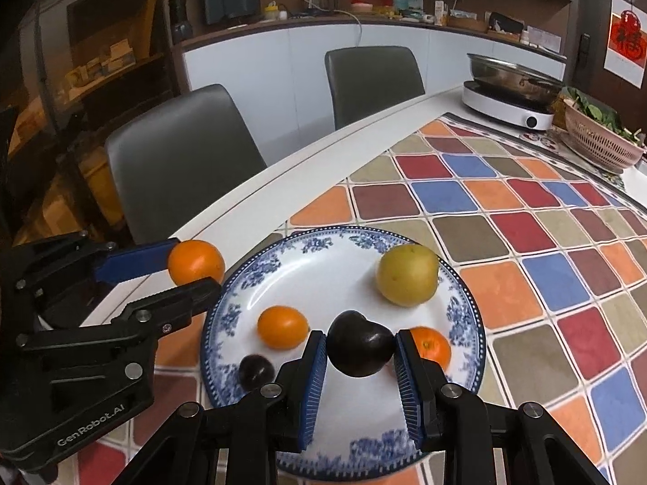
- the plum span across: 3 centimetres
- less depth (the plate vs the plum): The plum
